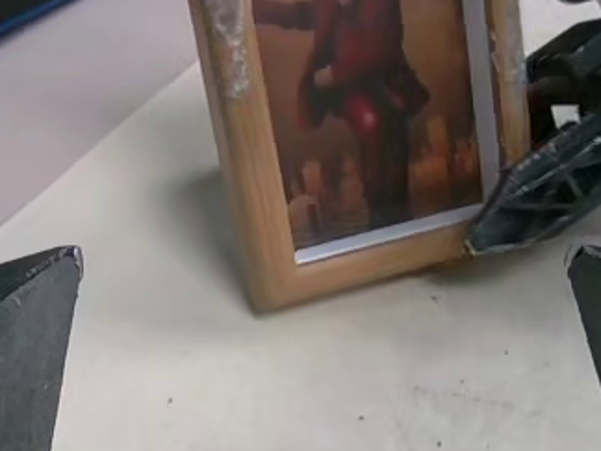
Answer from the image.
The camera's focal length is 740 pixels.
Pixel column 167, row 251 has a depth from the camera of 0.263 meters.
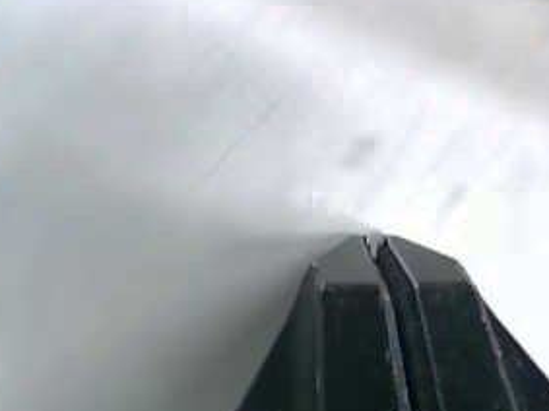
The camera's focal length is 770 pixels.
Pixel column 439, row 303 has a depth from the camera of 0.074 meters.
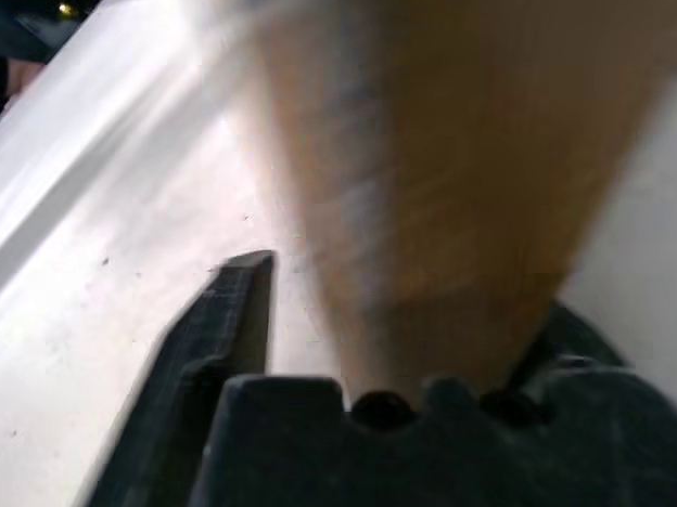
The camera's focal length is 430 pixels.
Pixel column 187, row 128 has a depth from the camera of 0.246 meters.
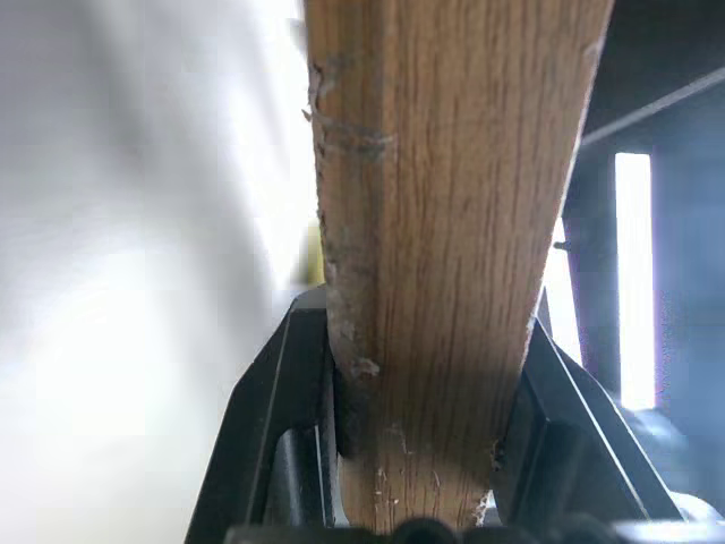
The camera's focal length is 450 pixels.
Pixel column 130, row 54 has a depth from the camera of 0.175 meters.
